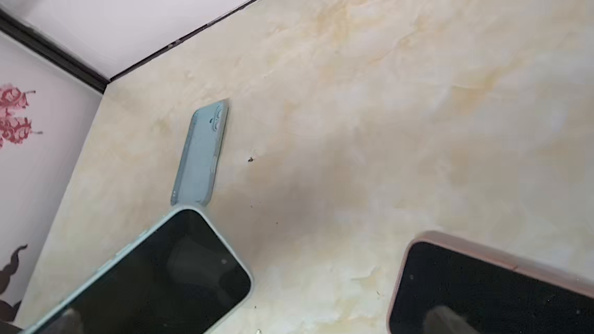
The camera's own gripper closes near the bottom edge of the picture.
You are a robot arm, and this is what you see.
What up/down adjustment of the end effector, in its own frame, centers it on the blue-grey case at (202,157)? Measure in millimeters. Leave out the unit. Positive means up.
-173
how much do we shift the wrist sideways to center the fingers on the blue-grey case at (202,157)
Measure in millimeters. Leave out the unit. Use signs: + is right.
-67
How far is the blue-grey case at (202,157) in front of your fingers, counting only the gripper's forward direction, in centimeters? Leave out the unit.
37
